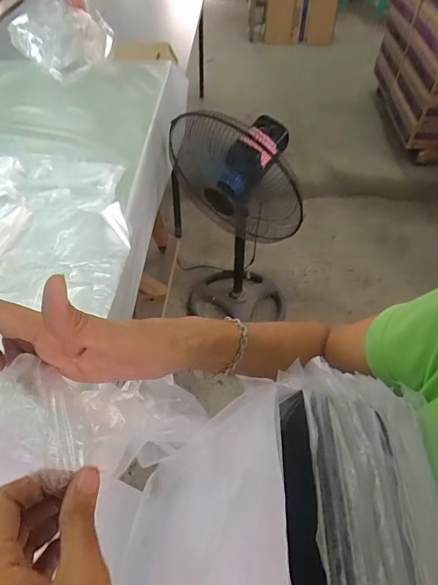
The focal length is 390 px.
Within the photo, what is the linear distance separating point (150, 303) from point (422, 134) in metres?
1.422

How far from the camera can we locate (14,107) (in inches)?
35.63

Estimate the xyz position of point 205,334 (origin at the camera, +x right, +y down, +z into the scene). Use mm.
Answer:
(-10, 30, 275)

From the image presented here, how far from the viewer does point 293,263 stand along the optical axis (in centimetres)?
163.3

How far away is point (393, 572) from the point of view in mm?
217

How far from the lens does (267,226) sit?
109.0 cm

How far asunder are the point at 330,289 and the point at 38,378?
4.799 feet

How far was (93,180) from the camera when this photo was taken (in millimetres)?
732

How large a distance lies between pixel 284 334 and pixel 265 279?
1210 mm

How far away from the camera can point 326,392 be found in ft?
0.969

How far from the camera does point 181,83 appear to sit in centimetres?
117.1

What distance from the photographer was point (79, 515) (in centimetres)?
19.8

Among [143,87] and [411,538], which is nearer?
[411,538]

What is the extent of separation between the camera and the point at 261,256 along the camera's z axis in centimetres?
159.3

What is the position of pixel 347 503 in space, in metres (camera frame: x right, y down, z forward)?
(0.083, 0.136, 0.247)

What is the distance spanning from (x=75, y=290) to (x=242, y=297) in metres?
0.916

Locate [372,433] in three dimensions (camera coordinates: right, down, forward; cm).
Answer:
(10.8, 9.9, 27.2)

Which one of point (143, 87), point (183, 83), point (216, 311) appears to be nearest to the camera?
point (143, 87)

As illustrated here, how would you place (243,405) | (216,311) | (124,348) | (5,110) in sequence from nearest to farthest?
(124,348)
(243,405)
(5,110)
(216,311)

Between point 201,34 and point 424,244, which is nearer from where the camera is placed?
point 424,244

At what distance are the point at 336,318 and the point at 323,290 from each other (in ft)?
0.463

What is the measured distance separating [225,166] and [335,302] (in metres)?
0.831

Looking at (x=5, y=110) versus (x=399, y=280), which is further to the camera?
(x=399, y=280)
